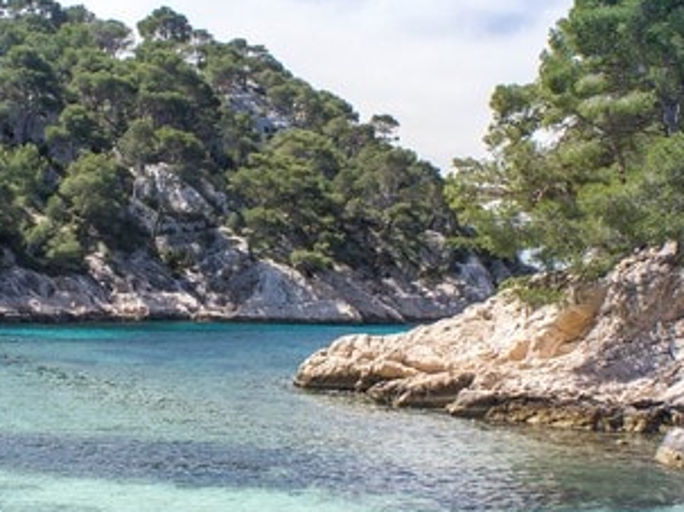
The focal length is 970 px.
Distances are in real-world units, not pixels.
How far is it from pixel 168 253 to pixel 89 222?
288 inches

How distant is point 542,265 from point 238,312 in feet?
164

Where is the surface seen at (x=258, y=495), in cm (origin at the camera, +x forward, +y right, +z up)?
(1406, -123, -348)

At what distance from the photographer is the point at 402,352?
1126 inches

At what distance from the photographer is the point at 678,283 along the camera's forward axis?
22739 mm

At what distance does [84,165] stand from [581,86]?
5126 cm

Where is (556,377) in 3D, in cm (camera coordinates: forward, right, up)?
(2310, 494, -283)

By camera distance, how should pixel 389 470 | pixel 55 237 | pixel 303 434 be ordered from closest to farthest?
1. pixel 389 470
2. pixel 303 434
3. pixel 55 237

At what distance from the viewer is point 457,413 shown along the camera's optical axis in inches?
929

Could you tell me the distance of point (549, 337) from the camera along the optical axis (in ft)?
81.0

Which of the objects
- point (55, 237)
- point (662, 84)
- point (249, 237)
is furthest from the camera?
point (249, 237)

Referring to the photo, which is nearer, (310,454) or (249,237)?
(310,454)

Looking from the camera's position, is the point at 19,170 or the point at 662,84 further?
the point at 19,170

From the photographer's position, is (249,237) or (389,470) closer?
(389,470)

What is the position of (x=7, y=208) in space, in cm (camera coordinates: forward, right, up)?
(6338, -2257, 319)

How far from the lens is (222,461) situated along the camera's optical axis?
54.6 feet

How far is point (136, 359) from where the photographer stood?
122ft

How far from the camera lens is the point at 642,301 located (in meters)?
23.0

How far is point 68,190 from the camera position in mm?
70952

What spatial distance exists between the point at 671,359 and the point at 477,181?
27.0ft

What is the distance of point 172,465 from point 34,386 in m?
12.2

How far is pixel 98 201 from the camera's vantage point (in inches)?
2773

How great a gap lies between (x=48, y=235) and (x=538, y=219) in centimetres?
4901
